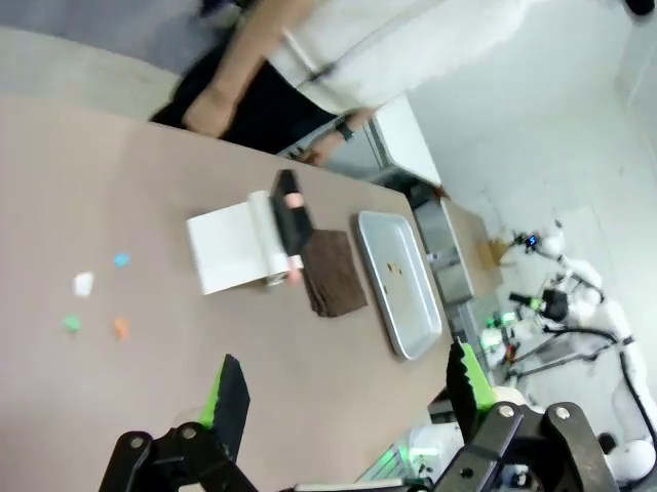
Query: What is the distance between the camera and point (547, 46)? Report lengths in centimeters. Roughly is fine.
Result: About 227 centimeters.
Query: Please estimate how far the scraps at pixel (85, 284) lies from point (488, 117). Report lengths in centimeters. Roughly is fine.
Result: About 370 centimeters.
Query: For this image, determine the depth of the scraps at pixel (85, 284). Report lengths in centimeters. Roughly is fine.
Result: About 32 centimeters.
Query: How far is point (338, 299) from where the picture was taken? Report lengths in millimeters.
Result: About 679 millimeters.
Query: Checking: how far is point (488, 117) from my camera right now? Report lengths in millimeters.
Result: About 3235 millimeters.
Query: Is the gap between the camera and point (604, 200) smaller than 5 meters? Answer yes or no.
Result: Yes.
